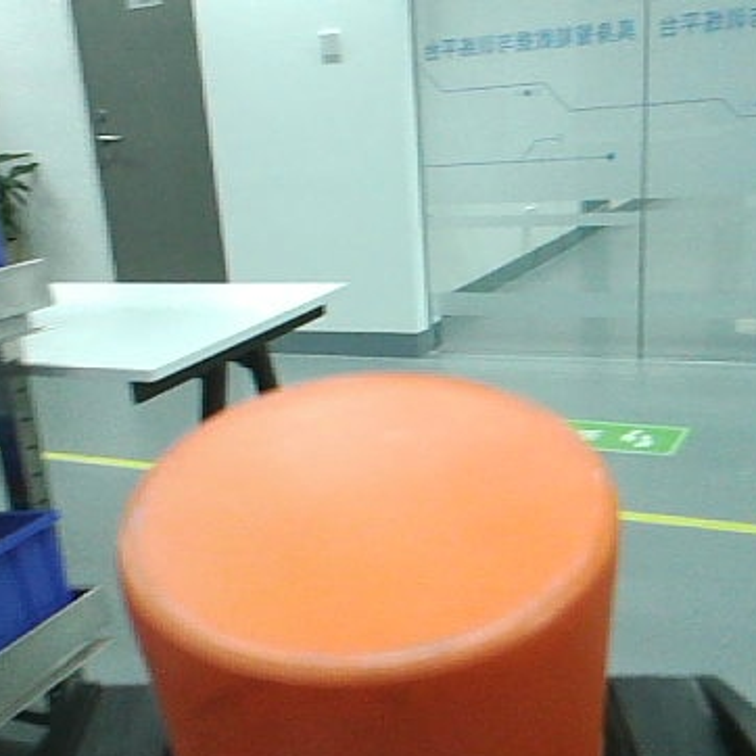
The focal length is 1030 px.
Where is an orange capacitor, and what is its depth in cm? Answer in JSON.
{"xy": [374, 690], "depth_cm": 7.3}
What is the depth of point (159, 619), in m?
0.079
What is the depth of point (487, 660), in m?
0.074
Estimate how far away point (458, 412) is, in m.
0.095
